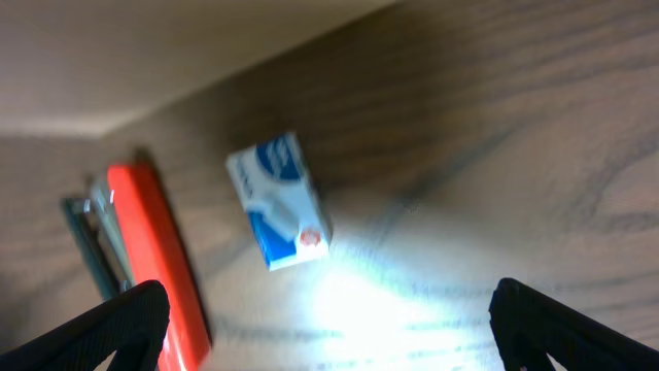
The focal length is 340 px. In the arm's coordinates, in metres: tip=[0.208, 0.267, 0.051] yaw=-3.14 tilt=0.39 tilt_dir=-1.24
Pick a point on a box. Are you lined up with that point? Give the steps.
Box: at (266, 168)
Where the gripper would land: (344, 249)
Offset right in the picture ~ -0.033 m
Offset up in the picture ~ 0.038 m
Picture right, in the arm's axes = (cos(yaw), sin(yaw)) = (cos(-3.14), sin(-3.14)) = (-1.000, -0.002)
Picture up, in the arm's axes = (-sin(yaw), cos(yaw)) = (0.002, -1.000)
Move = offset right * picture right + offset up * picture up = -0.033 * (-1.000, -0.002) + 0.038 * (0.002, -1.000) = (0.033, -0.038) m
Target = tip + move = (0.208, 0.267) + (0.033, -0.038) = (0.241, 0.229) m
Distance to move = sqrt(0.033**2 + (-0.038)**2) = 0.050 m
Lined up (within 0.02 m)? 0.050 >= 0.02, so no
